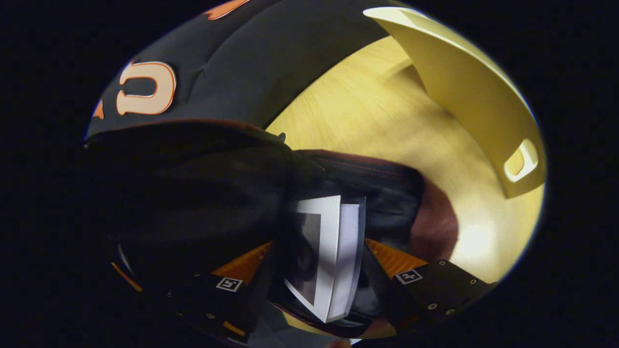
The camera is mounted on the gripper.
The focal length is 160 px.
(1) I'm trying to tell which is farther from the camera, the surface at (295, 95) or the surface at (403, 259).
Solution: Checking the surface at (295, 95) against the surface at (403, 259), the farther from the camera turns out to be the surface at (295, 95).
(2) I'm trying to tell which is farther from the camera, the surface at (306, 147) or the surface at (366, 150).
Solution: Checking the surface at (306, 147) against the surface at (366, 150), the farther from the camera turns out to be the surface at (306, 147).
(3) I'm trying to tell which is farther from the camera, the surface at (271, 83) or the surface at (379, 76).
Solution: Checking the surface at (271, 83) against the surface at (379, 76), the farther from the camera turns out to be the surface at (271, 83).
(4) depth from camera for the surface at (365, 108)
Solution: The distance from the camera to the surface at (365, 108) is 25.3 cm.
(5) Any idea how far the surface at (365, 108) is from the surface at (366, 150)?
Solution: Taking depth into account, the surface at (365, 108) and the surface at (366, 150) are 9.9 cm apart.
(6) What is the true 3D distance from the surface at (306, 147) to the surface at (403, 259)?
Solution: The 3D distance between the surface at (306, 147) and the surface at (403, 259) comes to 30.2 cm.
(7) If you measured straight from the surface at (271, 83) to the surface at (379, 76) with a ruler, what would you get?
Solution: The surface at (271, 83) and the surface at (379, 76) sit about 27.8 cm from each other.
